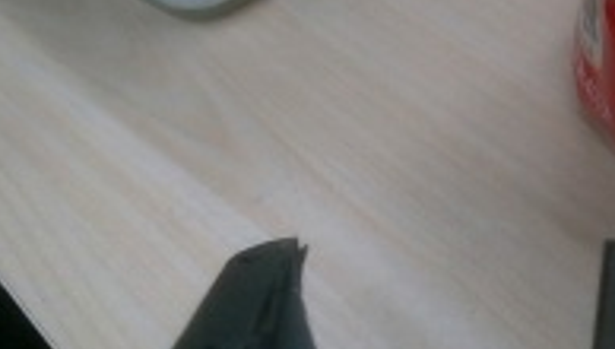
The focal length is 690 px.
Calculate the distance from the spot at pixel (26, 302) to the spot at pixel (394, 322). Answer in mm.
around 85mm
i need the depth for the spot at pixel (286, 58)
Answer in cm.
around 21.0cm
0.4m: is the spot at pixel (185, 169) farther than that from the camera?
no
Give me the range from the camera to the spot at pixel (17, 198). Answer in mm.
around 185mm
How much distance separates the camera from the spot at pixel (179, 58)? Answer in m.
around 0.214m
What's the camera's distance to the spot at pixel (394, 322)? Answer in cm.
around 15.2cm
